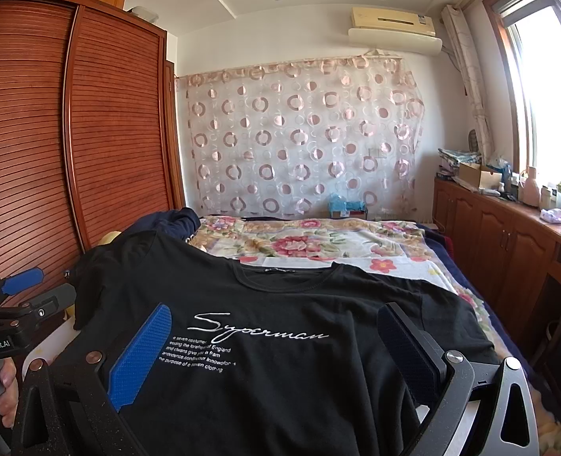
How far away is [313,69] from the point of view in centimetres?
186.1

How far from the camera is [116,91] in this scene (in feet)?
2.883

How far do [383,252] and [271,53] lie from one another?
1.964m

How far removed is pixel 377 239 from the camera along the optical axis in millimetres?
1260

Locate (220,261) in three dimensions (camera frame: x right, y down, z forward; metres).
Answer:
(-0.119, 0.066, 0.484)

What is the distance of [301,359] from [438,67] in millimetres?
2545

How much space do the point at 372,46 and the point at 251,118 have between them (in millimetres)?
1324

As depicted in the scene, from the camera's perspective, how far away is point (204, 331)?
303 millimetres

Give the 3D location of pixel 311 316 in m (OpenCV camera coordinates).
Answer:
(0.042, 0.117, 0.315)

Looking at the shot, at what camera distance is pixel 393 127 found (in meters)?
1.866

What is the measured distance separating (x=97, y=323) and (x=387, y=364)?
0.402 m

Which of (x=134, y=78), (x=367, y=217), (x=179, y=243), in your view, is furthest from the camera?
(x=367, y=217)

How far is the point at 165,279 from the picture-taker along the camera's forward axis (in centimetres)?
41.6

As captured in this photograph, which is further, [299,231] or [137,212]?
[299,231]

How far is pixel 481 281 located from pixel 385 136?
138.2cm

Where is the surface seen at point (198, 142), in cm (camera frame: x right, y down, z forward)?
(-79.2, -84.8, 225.1)

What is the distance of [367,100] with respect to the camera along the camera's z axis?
6.082 ft

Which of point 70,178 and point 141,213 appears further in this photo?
point 141,213

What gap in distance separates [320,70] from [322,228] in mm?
1441

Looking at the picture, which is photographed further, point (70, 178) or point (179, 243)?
point (70, 178)

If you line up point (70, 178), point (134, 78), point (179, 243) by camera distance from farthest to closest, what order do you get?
point (134, 78), point (70, 178), point (179, 243)

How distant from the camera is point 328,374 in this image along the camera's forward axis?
8.85 inches

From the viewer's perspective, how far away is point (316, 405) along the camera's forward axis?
19.3 centimetres
